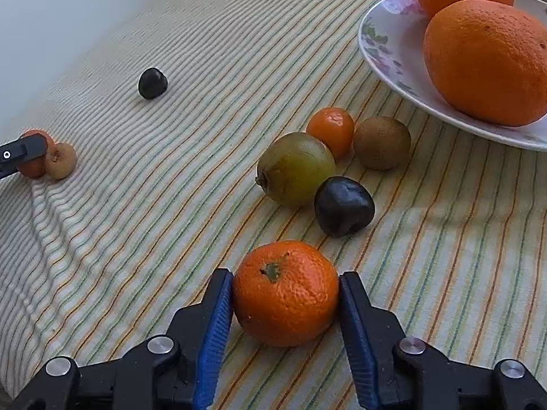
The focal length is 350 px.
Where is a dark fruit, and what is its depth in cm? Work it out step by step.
Position in the image: (343, 206)
Opposite edges: (333, 176), (353, 234)
Size in pixels = sqrt((353 - 333)^2 + (234 - 176)^2) = 61 px
Real size: about 2.5 cm
Depth = focal length * real size / size in pixels = 350 * 2.5 / 61 = 14.3 cm
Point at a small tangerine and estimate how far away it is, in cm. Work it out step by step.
Position in the image: (330, 129)
Opposite edges: (316, 112), (352, 144)
Size in pixels = sqrt((352 - 316)^2 + (144 - 112)^2) = 48 px
Real size: about 2.3 cm
Depth = focal length * real size / size in pixels = 350 * 2.3 / 48 = 16.8 cm
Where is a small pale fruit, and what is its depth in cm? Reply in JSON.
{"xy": [61, 160], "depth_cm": 21.3}
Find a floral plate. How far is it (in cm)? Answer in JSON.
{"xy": [391, 51], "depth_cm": 18.1}
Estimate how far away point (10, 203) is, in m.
0.222
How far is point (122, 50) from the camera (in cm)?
34.1
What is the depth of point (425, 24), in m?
0.202
